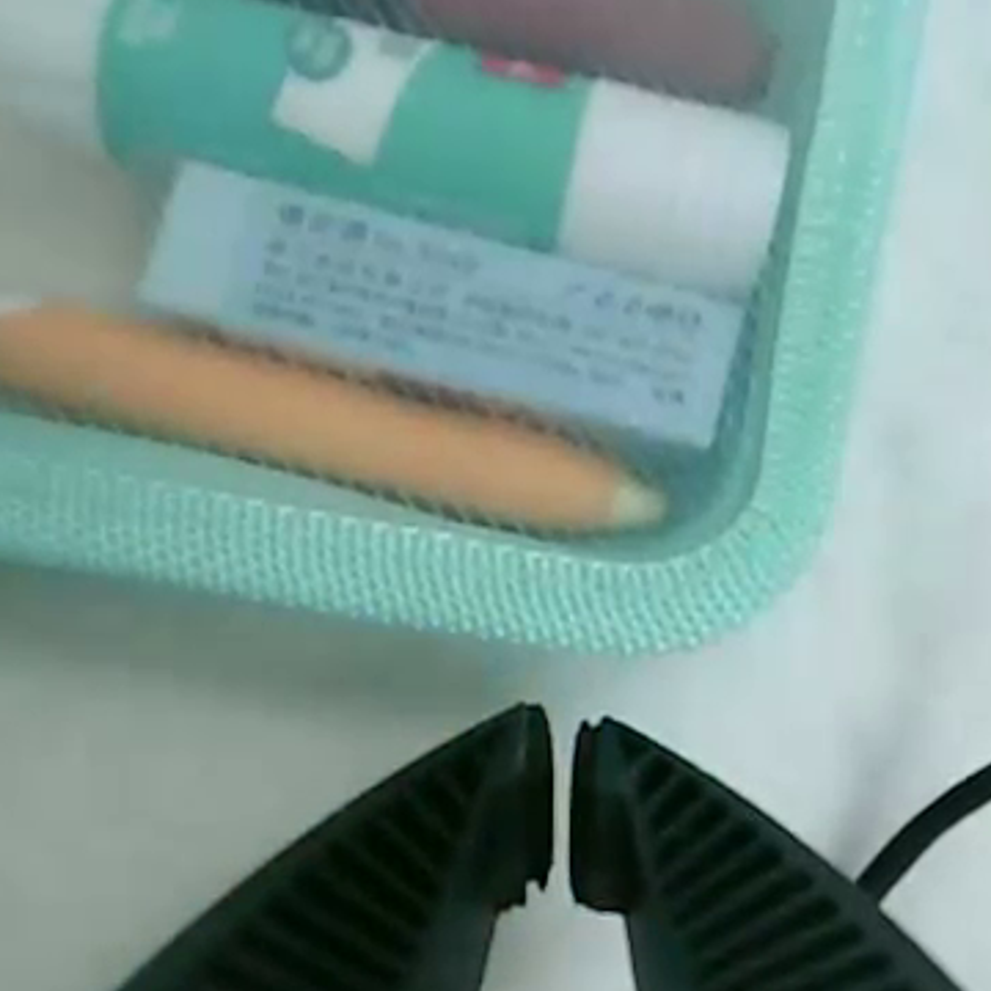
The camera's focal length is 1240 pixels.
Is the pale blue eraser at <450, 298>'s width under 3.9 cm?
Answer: Yes
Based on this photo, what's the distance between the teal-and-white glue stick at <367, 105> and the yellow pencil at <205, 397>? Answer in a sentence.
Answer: The real-world distance between the teal-and-white glue stick at <367, 105> and the yellow pencil at <205, 397> is approximately 4.3 cm.
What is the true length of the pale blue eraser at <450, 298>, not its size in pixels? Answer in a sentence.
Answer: The longest side of the pale blue eraser at <450, 298> is approximately 7.6 cm.
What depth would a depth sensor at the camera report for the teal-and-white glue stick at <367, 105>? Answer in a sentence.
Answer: The distance between the lens and the teal-and-white glue stick at <367, 105> is 16.1 cm.
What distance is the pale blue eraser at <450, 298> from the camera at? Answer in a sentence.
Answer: The pale blue eraser at <450, 298> appears at a camera distance of 16.5 cm.
